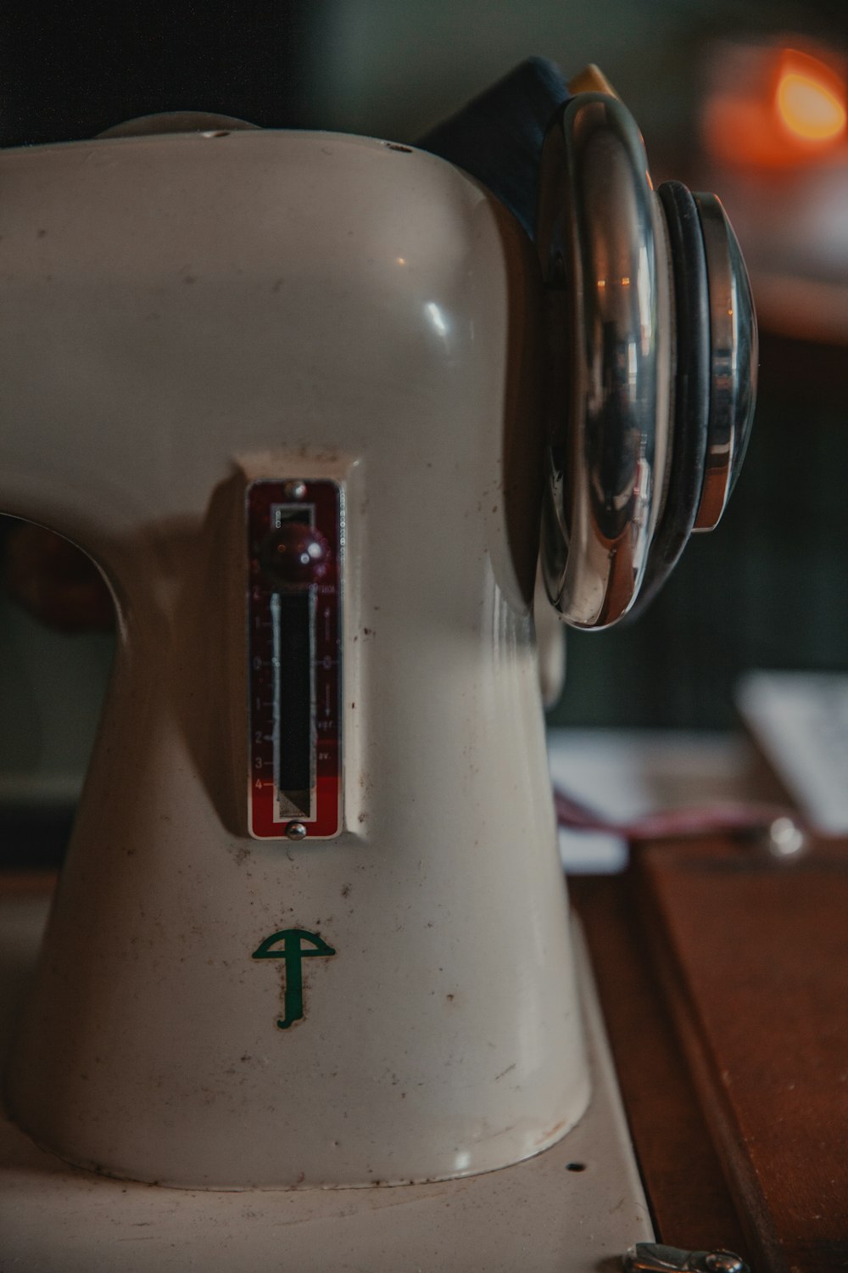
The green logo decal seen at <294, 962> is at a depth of 40.0 cm.
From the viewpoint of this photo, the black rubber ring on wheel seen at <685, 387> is 38.2 cm away.
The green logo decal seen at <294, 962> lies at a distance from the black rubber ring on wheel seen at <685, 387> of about 15.7 cm.
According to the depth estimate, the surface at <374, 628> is 39.5 cm from the camera.
